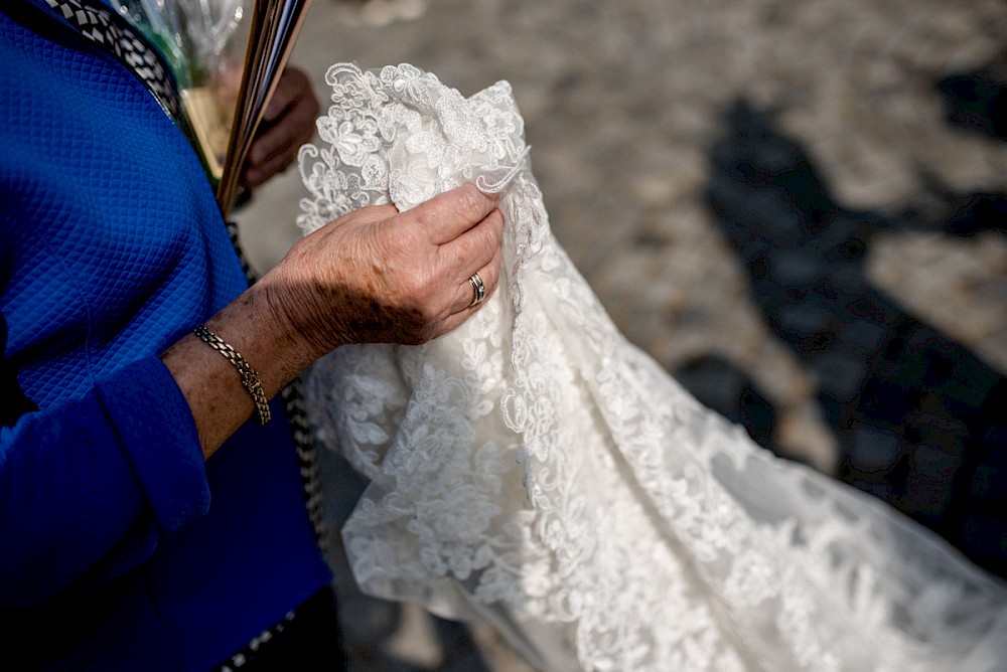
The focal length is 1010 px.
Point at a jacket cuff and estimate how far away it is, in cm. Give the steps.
Position in the image: (158, 440)
Edges: (130, 365), (188, 520)
Span in pixels = √((188 − 130)² + (520 − 365)²) = 165 px
Real span ≈ 11.5 cm
Depth = focal length × real span ÷ span in pixels = 1010 × 11.5 ÷ 165 = 70.4 cm
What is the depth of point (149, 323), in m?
0.785
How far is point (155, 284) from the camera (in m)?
0.787
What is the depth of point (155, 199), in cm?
77.3
